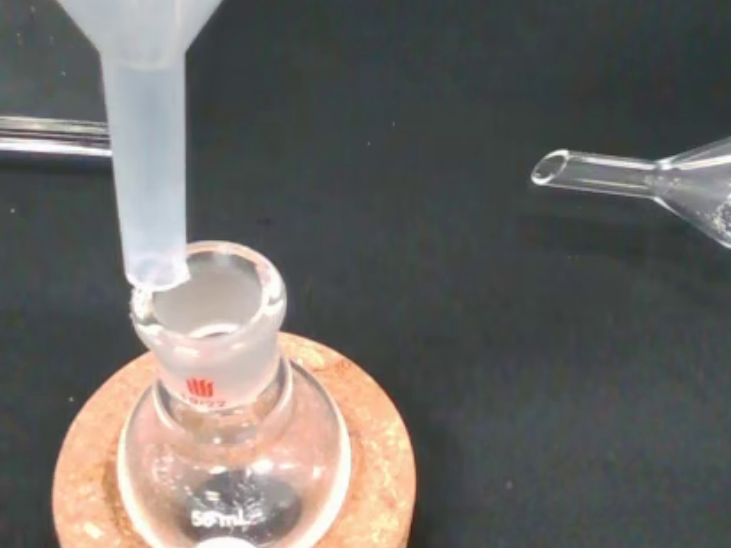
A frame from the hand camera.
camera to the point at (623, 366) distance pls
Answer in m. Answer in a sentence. From the lens, the point at (623, 366) is about 0.297 metres away.
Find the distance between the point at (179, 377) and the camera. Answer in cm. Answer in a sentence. The estimated depth of the point at (179, 377) from the camera is 19.3 centimetres.
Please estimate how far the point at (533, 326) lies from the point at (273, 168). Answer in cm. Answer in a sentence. The segment joining the point at (533, 326) and the point at (273, 168) has a length of 9.6 centimetres.
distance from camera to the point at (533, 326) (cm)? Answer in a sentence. Measured from the camera, the point at (533, 326) is 30.4 centimetres away.
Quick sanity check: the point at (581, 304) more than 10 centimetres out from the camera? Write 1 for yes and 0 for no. 1
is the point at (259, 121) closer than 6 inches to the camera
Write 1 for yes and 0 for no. 0
